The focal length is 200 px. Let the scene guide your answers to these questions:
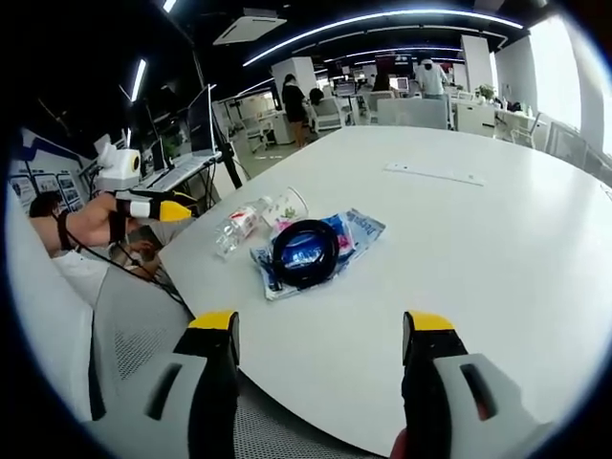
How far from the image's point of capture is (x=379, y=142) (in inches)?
30.35

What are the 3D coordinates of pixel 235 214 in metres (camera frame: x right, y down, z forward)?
(-0.166, -0.019, 0.399)

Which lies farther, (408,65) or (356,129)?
(408,65)

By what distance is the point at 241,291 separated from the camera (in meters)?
0.305

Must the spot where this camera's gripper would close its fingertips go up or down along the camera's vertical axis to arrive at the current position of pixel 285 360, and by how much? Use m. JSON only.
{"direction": "down", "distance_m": 0.110}

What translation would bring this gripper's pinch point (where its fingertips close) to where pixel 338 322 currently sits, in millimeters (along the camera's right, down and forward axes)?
(18, 68, 103)

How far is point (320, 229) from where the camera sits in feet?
1.055

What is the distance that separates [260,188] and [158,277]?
53.0 cm

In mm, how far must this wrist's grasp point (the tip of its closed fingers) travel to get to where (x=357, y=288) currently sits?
151

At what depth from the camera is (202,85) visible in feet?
1.786

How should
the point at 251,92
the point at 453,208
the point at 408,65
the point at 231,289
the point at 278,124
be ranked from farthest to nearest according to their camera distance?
the point at 251,92 → the point at 278,124 → the point at 408,65 → the point at 453,208 → the point at 231,289

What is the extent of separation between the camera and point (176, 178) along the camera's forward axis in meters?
0.515

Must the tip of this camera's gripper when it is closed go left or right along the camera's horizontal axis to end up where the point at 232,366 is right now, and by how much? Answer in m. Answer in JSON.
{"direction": "left", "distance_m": 0.050}

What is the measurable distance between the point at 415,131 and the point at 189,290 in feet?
3.517

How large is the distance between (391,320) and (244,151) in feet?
16.212

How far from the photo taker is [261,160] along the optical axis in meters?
3.610

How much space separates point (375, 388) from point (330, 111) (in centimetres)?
306.4

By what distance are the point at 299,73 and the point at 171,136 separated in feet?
12.565

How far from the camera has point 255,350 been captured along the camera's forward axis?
217 mm

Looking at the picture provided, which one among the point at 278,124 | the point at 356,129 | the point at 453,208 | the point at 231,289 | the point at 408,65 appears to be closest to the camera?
the point at 231,289

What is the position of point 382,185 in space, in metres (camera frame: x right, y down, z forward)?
(0.163, -0.094, 0.473)

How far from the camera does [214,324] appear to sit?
0.276 feet

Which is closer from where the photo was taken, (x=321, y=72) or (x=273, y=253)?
(x=273, y=253)

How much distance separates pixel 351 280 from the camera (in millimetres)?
279

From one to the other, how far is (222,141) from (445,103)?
116.0 centimetres

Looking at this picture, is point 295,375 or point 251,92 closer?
point 295,375

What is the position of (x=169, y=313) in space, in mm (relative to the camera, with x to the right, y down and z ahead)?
(-259, 159, 263)
